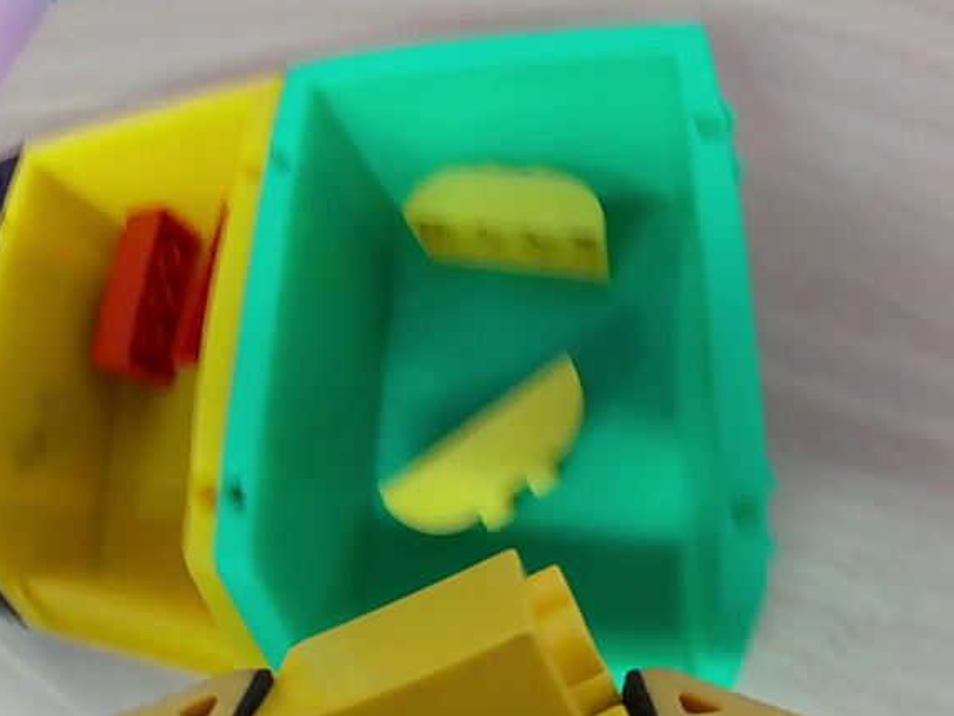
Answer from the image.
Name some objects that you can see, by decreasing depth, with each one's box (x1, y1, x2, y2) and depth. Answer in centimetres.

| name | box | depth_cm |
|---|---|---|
| red toy block | [92, 209, 202, 387] | 25.0 |
| red toy block | [175, 209, 227, 364] | 24.3 |
| green plastic bin | [217, 25, 771, 684] | 21.6 |

